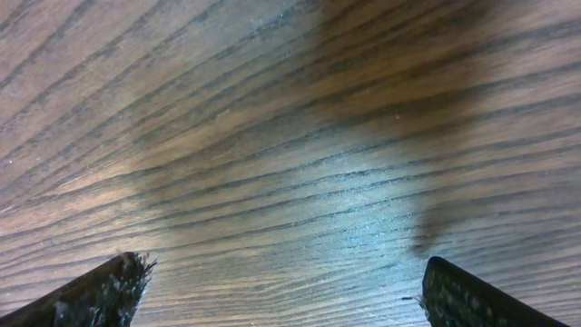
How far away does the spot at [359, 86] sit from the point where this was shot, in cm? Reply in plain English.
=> The image puts the spot at [359, 86] at a depth of 7.7 centimetres.
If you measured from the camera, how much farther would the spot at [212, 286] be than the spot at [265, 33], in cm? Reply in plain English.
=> The depth of the spot at [212, 286] minus the depth of the spot at [265, 33] comes out to 5.9 centimetres.
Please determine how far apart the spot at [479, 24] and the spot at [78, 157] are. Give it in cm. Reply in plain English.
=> The spot at [479, 24] and the spot at [78, 157] are 12.7 centimetres apart.
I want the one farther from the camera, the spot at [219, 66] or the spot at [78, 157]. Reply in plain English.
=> For the spot at [219, 66] versus the spot at [78, 157], the deeper object is the spot at [78, 157].
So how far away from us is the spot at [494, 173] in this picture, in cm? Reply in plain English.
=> The spot at [494, 173] appears at a camera distance of 8.4 centimetres.
